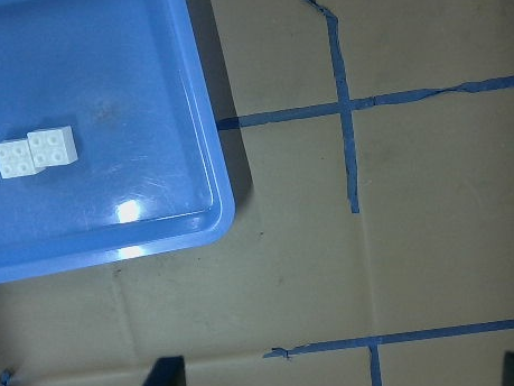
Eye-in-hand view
| the white block located at x=52, y=146 up/down from approach axis (gripper frame) | 5.1 cm up |
| sideways move to the white block located at x=52, y=146 | 23.6 cm to the left |
| the white block located at x=52, y=146 ahead of fingertips along the tool axis | 31.0 cm |
